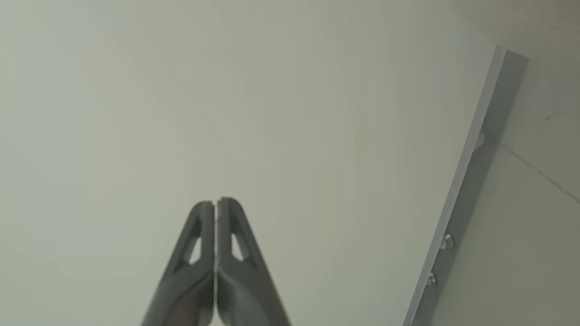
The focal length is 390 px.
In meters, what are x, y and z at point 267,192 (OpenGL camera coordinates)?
(-0.046, -0.059, -0.773)

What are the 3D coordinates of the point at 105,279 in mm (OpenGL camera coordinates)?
(-404, -258, -801)

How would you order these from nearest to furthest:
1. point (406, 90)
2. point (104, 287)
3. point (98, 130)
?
point (98, 130)
point (406, 90)
point (104, 287)

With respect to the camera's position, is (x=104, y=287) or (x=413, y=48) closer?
(x=413, y=48)

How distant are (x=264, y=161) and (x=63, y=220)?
1.389ft

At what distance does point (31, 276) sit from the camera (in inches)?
30.25

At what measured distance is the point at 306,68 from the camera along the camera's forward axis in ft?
2.24

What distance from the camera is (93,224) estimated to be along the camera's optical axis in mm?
739

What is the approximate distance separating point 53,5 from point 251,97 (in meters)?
0.35

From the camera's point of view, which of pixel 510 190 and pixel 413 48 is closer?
pixel 413 48

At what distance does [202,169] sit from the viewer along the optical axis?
729mm

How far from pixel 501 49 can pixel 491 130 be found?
0.585ft

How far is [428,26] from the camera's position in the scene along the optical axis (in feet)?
2.27

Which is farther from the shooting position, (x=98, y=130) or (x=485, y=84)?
(x=485, y=84)

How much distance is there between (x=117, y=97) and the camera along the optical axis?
644 millimetres

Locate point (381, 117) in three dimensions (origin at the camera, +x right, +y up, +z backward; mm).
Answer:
(158, 81, -745)

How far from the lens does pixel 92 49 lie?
60.4 cm

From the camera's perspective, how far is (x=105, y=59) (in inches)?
24.20

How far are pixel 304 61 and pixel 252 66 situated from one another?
8.8 cm

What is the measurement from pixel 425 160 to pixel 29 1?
0.74 metres

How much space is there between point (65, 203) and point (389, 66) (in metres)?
0.65

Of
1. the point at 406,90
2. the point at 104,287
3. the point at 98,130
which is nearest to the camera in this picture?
the point at 98,130

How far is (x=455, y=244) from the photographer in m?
0.94
